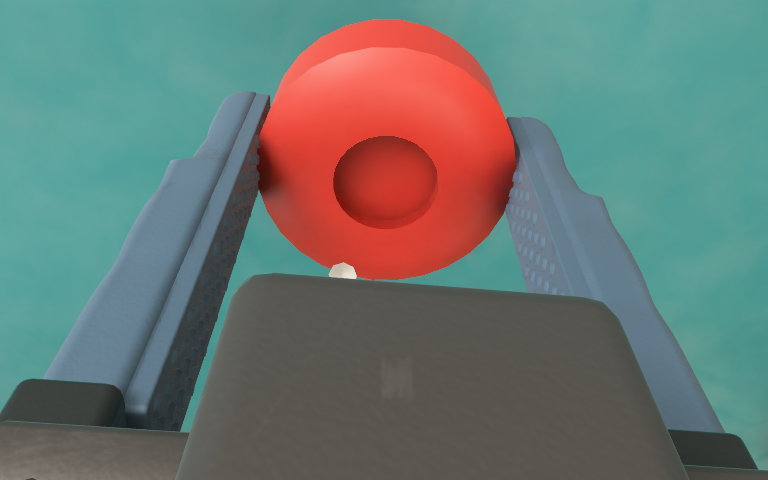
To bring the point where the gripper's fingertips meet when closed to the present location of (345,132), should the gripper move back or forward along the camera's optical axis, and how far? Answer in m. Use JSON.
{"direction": "back", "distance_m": 0.028}

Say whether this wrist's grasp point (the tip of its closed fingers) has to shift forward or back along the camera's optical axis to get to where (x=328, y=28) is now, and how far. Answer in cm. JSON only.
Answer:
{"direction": "forward", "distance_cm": 14.4}

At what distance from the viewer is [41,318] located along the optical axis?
0.411 metres

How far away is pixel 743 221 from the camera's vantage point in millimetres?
371

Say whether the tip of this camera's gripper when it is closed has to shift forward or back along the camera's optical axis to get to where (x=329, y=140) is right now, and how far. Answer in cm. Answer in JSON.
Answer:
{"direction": "back", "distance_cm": 2.7}

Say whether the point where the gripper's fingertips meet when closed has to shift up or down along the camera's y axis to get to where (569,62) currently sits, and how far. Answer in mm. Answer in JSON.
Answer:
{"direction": "up", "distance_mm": 61}

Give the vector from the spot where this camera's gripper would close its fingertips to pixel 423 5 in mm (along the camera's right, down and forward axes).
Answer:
(18, -84, 139)

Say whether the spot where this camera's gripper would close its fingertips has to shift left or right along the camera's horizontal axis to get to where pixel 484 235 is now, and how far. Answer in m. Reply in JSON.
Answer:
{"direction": "right", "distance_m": 0.024}

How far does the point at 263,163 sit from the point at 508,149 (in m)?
0.055

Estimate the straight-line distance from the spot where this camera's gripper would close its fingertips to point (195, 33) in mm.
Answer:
187

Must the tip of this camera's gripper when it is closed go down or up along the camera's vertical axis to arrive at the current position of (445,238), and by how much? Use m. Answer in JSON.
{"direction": "down", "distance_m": 0.027}

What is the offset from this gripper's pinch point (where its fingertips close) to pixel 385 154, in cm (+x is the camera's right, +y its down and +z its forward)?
(0.0, 0.8, -2.1)

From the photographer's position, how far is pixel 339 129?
0.453 feet

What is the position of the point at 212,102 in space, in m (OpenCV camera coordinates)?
(-0.088, -0.071, 0.331)

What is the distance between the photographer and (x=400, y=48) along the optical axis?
13.2cm

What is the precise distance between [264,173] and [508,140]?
0.056 metres

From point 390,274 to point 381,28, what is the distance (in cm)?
5.9

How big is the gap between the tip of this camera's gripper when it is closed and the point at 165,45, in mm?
196

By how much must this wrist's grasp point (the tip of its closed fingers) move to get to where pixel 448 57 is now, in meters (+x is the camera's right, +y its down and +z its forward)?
(0.013, -0.012, -0.029)

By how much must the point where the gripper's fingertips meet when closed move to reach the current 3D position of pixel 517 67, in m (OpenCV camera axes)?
(0.066, -0.059, 0.155)
